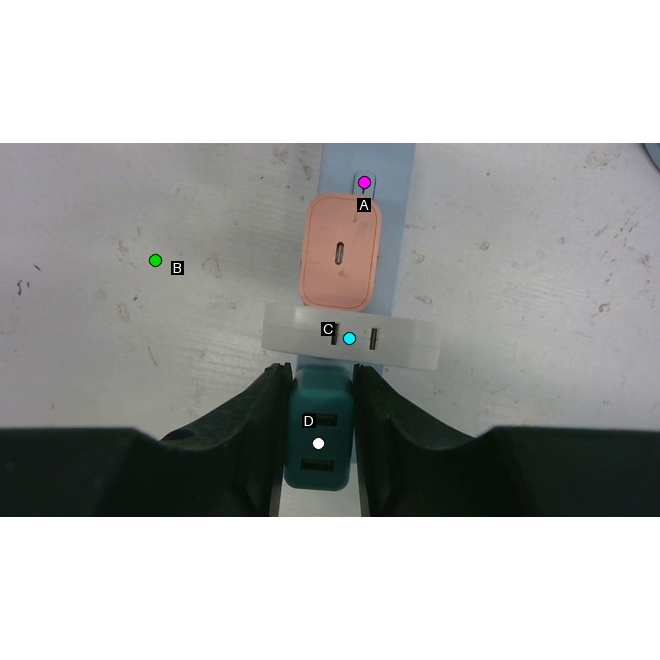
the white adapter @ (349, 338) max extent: 6 cm.
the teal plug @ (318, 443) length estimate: 5 cm.
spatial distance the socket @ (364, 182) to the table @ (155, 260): 12 cm.
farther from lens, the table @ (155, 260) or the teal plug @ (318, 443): The table.
